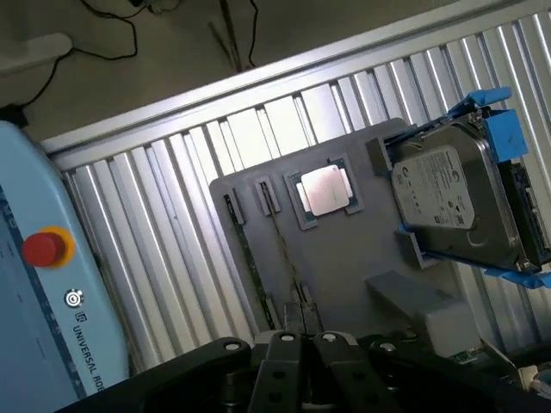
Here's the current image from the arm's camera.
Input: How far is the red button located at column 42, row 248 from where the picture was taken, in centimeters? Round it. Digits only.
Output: 28
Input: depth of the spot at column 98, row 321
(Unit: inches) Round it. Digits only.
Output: 12
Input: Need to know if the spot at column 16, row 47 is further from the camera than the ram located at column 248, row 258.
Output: Yep
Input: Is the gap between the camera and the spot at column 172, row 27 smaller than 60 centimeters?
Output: Nope
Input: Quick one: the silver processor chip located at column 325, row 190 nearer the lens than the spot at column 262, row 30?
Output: Yep
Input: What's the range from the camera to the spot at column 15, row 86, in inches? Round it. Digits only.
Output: 46
